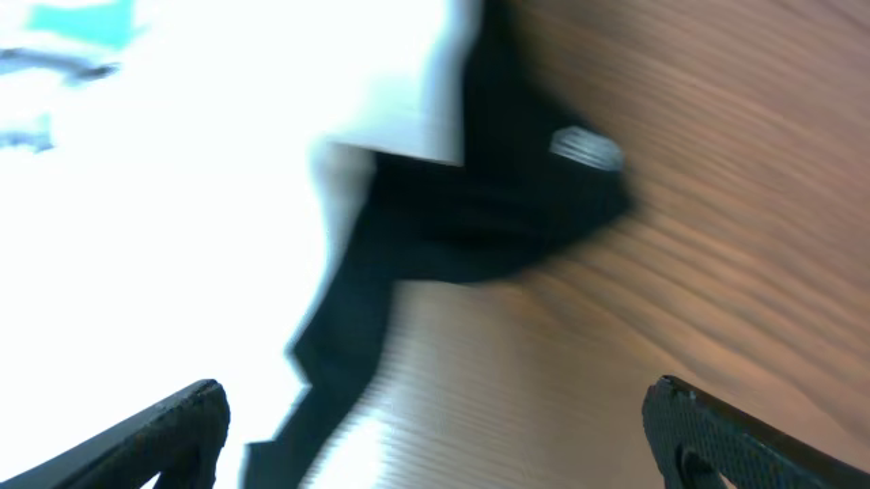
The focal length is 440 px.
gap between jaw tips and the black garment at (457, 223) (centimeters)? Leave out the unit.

10.9

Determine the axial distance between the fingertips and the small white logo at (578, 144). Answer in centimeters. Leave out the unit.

13.2

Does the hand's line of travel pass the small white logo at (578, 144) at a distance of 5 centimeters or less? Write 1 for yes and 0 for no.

0

